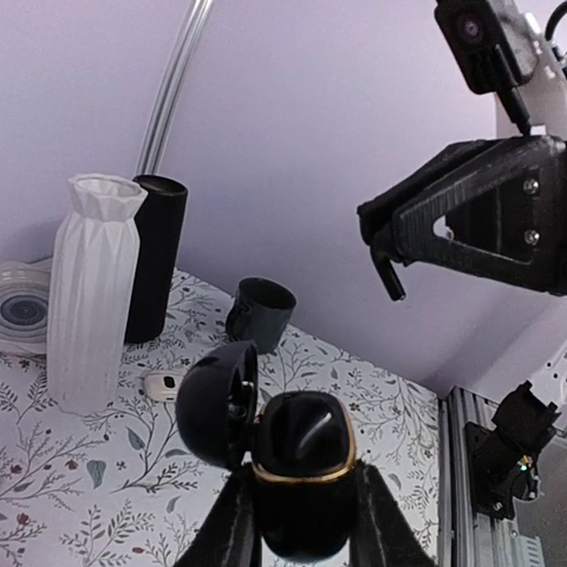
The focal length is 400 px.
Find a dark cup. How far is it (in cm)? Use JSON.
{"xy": [258, 314], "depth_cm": 56.0}
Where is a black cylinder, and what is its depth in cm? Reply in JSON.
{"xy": [154, 254], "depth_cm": 46.4}
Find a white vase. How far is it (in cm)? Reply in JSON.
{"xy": [90, 297], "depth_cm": 31.1}
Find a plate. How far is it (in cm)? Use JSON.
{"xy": [6, 307], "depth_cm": 43.4}
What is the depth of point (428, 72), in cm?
58.2
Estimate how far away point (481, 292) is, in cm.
66.5
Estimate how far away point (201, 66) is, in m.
0.68
